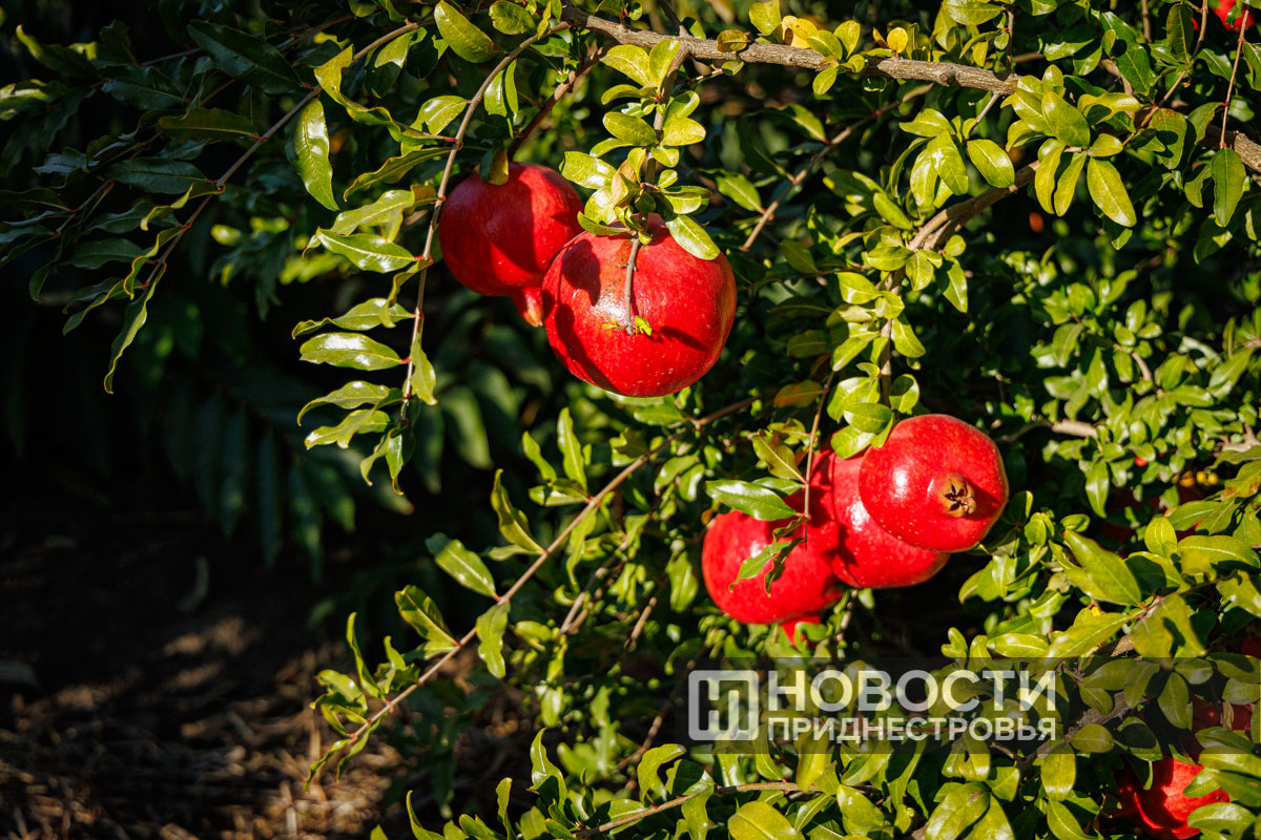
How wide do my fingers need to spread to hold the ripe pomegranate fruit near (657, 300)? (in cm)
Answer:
about 8.6cm
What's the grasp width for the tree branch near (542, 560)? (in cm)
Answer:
about 0.5cm
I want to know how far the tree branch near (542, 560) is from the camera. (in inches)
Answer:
about 29.9in
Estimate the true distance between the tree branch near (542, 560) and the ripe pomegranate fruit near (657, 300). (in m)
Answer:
about 0.231m
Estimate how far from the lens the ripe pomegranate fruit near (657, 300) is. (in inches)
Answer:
about 23.0in
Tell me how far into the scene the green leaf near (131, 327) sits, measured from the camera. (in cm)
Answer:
about 58.7cm
